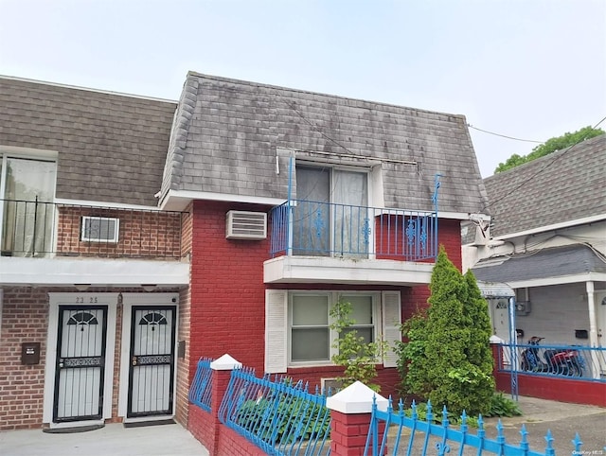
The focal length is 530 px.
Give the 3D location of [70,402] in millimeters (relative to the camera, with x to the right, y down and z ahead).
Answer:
(-4118, 3095, 9453)

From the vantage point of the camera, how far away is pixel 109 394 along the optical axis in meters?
9.63

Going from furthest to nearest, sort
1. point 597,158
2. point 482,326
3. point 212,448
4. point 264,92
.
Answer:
point 597,158, point 264,92, point 482,326, point 212,448

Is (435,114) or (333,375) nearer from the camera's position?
(333,375)

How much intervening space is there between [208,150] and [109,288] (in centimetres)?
315

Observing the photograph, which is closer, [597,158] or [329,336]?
[329,336]

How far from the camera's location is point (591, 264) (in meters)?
11.9

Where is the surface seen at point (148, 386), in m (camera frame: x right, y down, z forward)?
(-2.86, 2.93, 9.88)

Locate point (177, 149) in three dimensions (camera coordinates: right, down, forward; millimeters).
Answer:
(-2149, -1338, 9141)

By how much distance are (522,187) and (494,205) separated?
1060mm

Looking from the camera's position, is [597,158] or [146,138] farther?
[597,158]

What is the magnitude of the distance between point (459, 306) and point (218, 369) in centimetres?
403

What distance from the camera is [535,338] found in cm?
1424

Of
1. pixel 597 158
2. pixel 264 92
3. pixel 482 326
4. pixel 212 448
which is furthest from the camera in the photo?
pixel 597 158

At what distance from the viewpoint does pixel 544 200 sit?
15234 millimetres

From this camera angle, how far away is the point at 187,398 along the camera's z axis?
352 inches

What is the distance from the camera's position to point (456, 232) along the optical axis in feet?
36.8

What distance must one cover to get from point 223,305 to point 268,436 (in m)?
3.64

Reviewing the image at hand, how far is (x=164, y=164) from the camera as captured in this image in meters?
10.5

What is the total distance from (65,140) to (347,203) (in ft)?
17.8

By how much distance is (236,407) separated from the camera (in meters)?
6.95

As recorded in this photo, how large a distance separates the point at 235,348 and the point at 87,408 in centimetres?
292

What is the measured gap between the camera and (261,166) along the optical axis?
968 centimetres
